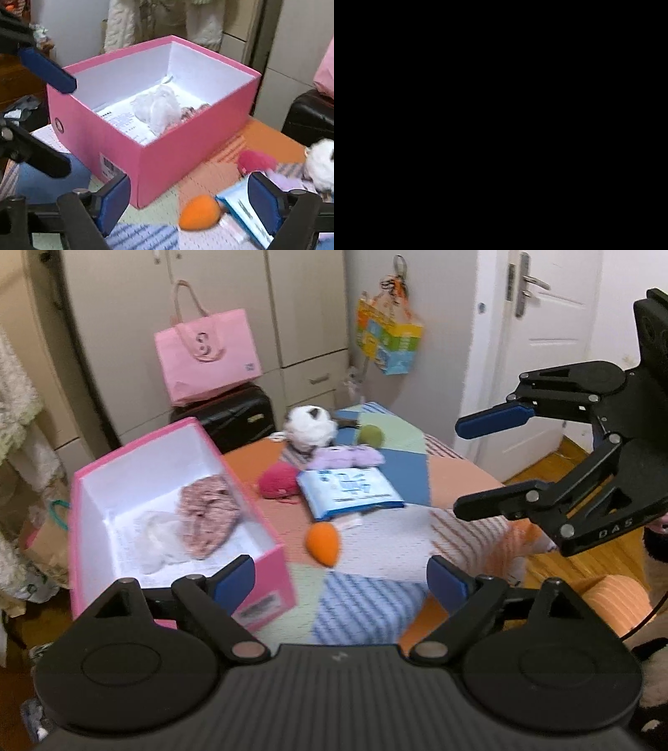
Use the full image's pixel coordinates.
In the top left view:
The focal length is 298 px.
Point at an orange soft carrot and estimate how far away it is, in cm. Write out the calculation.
Position in the image: (199, 210)
Opposite edges: (186, 202), (210, 228)
Apparent size = sqrt((210 - 186)^2 + (228 - 202)^2) = 35 px
Real size: about 4.3 cm
Distance from the camera = focal length * real size / apparent size = 298 * 4.3 / 35 = 36.6 cm
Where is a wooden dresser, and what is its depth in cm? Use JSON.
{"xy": [2, 76], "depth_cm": 105.5}
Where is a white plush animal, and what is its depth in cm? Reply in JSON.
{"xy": [329, 162], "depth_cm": 40.5}
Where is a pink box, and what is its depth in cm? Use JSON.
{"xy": [177, 154], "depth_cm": 37.0}
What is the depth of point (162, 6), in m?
1.55
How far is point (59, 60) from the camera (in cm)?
160.1
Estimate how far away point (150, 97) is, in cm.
50.5
